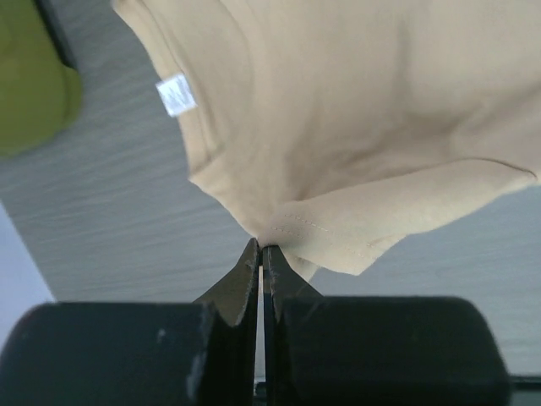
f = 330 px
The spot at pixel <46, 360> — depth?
about 3.0 centimeters
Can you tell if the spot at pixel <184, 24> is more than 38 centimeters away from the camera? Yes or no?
no
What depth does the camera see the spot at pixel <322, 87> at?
about 27.4 centimeters
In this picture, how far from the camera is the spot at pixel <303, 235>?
about 18.5 centimeters
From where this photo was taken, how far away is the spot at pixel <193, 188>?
about 34.7 centimeters
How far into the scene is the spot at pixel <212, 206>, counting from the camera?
about 34.8 centimeters
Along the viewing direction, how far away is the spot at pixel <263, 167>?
about 31.5 centimeters
